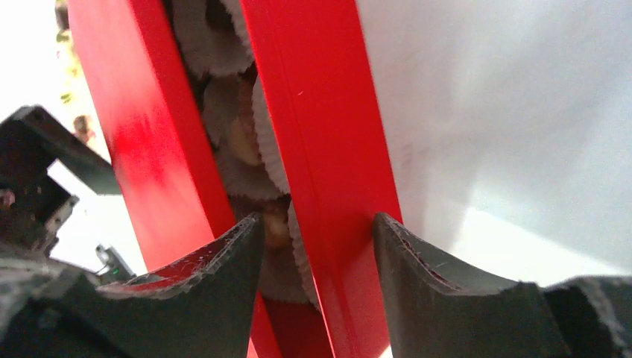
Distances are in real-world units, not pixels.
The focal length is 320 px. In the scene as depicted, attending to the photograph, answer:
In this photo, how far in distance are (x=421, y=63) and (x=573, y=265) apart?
9.9 centimetres

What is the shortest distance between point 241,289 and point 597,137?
0.128 m

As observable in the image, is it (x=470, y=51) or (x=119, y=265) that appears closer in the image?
(x=470, y=51)

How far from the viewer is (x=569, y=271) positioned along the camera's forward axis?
12.1 cm

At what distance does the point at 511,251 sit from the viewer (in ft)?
0.438

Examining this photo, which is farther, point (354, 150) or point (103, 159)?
point (103, 159)

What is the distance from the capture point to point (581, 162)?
109 mm

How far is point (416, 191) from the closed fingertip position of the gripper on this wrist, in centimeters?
5.1

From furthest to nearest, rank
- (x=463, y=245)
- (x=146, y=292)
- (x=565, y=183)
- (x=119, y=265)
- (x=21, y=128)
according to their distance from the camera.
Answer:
(x=119, y=265), (x=21, y=128), (x=463, y=245), (x=565, y=183), (x=146, y=292)

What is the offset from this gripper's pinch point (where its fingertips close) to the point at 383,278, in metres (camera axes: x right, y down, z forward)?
(0.025, 0.020, -0.028)

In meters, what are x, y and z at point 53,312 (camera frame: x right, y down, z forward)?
(-0.031, 0.016, 0.038)

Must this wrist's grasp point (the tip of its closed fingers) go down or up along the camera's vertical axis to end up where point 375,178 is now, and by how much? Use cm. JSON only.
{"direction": "up", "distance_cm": 1.8}

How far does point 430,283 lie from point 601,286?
3.9cm

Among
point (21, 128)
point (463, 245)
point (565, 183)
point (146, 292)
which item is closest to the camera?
point (146, 292)

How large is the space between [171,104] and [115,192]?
0.228m

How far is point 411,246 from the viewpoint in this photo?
9.9cm

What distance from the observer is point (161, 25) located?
0.444 ft

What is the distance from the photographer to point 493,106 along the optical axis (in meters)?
0.123

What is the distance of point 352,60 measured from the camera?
0.137 meters

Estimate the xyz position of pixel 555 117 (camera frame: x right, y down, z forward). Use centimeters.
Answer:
(8.2, -2.2, 11.1)

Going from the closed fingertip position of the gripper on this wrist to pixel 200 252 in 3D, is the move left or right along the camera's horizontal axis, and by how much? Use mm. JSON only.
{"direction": "left", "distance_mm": 35}

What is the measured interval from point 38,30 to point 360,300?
851mm

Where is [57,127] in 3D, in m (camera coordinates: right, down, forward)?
(-0.230, -0.046, 0.279)

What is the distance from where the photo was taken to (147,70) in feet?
0.452

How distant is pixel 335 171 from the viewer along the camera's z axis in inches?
5.18
